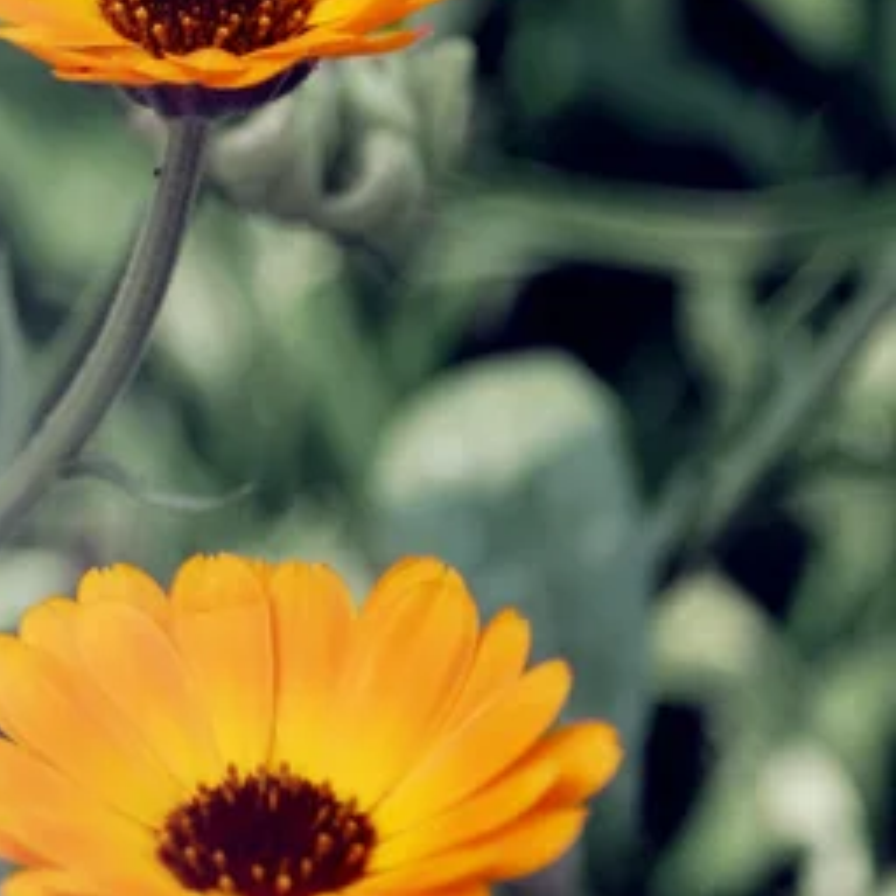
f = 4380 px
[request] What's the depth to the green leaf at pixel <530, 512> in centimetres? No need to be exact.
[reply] About 44 centimeters from the camera.
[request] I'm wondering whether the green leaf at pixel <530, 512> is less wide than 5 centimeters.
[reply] yes
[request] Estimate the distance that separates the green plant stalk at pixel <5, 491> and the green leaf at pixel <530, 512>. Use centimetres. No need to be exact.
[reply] ~14 centimeters
